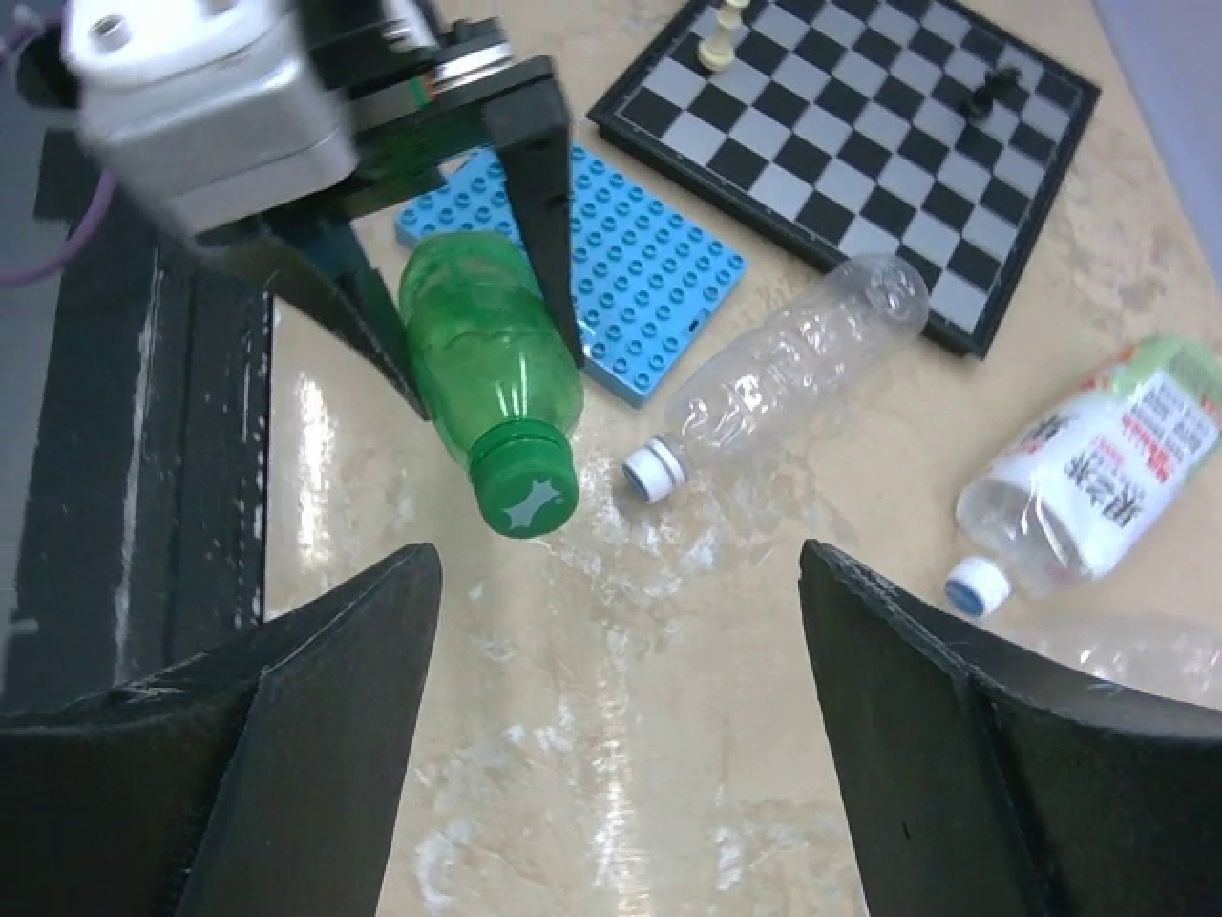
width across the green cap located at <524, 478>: 1.1 in
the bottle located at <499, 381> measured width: 2.0 in
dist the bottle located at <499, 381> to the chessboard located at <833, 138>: 16.4 in
